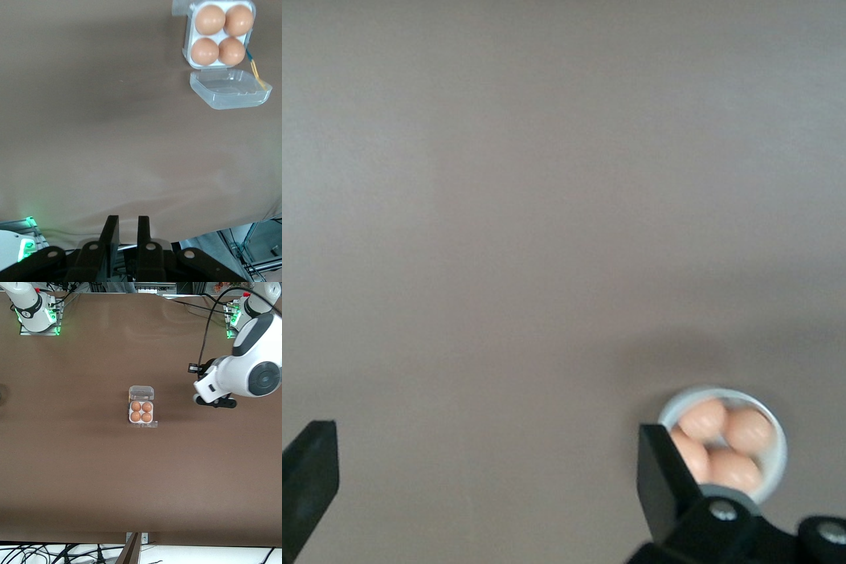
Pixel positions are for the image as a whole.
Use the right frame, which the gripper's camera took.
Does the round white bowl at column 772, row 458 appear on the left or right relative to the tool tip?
Right
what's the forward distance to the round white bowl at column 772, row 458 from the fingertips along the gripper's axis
11.6 in
